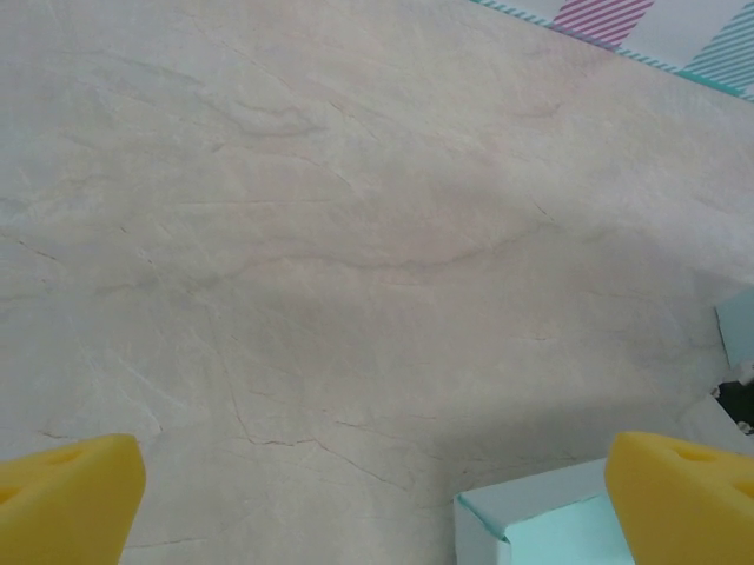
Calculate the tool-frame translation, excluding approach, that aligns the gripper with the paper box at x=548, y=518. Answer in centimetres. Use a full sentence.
It's 8.0 cm to the right and 11.3 cm down in the gripper's frame.
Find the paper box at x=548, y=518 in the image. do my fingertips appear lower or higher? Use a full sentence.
The fingertips are higher in the image.
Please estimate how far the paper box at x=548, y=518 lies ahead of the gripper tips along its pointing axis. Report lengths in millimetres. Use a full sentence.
The paper box at x=548, y=518 lies ahead of the gripper tips, along the gripper axis, by 71 mm.
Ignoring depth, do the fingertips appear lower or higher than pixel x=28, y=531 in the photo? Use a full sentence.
In the photo, the fingertips appear higher than pixel x=28, y=531.
